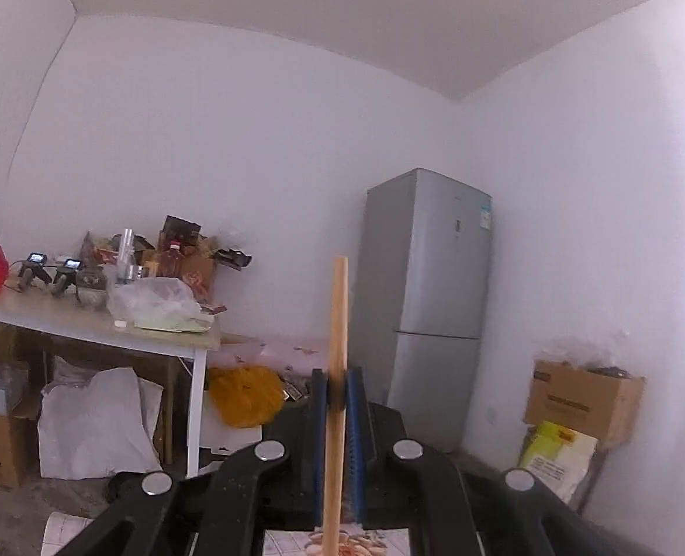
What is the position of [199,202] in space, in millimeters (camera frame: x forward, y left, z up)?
(2083, 883, 478)

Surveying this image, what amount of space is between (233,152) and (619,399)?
2462mm

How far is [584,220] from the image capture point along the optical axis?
154.4 cm

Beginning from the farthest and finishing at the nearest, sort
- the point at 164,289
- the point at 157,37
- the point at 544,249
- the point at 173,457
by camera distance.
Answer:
the point at 157,37 → the point at 544,249 → the point at 173,457 → the point at 164,289

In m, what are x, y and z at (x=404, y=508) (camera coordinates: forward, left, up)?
(0.069, -0.015, -0.053)

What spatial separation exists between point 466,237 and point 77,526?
215.1cm

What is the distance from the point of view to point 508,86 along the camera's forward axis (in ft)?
7.04

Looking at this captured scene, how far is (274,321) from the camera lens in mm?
2239

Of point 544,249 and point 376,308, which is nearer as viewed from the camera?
point 544,249

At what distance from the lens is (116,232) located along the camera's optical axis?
6.187ft

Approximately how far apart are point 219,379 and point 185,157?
1.39 metres

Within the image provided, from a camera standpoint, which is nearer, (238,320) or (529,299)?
(529,299)

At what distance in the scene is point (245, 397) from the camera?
5.325 ft

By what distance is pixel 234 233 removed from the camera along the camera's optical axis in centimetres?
213.5

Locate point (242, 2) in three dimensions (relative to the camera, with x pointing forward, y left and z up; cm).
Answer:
(193.7, 68.5, 198.6)

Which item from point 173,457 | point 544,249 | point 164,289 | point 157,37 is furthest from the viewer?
point 157,37

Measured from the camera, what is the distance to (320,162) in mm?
2378

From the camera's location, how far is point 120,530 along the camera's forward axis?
52 millimetres

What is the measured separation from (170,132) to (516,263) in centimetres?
231.9

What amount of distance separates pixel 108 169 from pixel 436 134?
2448 millimetres

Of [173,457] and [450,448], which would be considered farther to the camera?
[450,448]

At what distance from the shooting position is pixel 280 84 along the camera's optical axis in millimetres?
2300

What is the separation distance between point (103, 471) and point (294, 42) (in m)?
3.00
